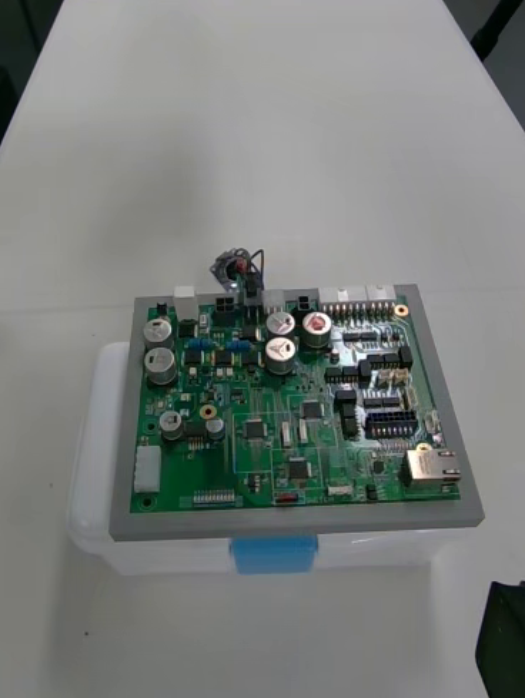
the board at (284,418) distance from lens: 12.6 inches
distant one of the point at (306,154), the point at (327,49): the point at (327,49)
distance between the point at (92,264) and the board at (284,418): 14.3 inches
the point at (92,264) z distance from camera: 23.5 inches
